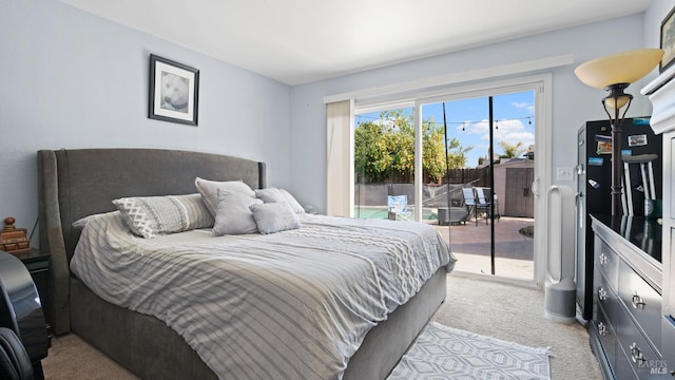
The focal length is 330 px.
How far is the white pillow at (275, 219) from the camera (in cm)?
250.2
